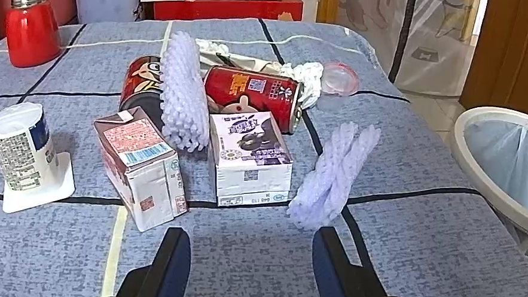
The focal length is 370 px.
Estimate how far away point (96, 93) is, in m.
0.380
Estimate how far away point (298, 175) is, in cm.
28.8
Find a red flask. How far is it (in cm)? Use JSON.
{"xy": [33, 27], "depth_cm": 42.4}
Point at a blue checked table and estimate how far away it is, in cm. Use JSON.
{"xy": [234, 296], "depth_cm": 19.3}
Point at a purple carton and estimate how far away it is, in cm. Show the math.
Location: (250, 155)
Opposite edges: (210, 161), (290, 154)
Apparent span = √((290 - 210)² + (161 - 154)²) = 80 px
True span ≈ 5.3 cm
Distance from the camera = focal length · true span / apparent span = 370 · 5.3 / 80 = 24.5 cm
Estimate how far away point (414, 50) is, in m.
1.475
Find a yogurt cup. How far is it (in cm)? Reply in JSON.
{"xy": [21, 153], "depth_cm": 22.0}
